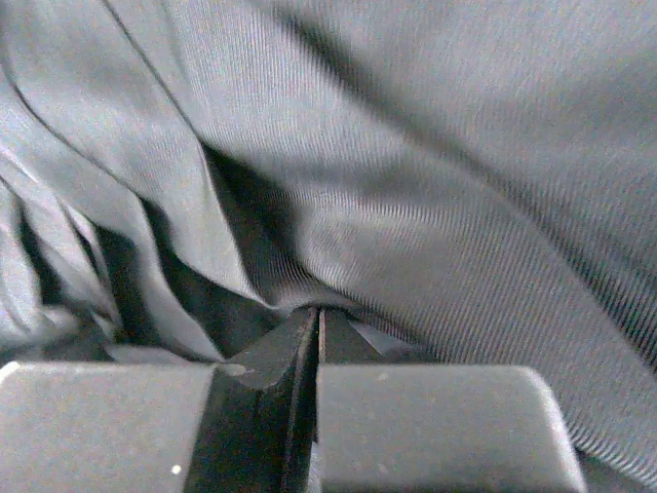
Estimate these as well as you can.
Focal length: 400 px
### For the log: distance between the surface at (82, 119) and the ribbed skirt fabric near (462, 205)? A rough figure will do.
6 inches

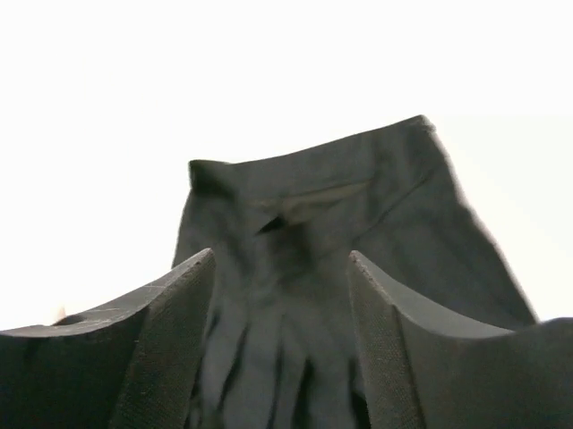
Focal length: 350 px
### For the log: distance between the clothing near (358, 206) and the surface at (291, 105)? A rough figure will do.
4 inches

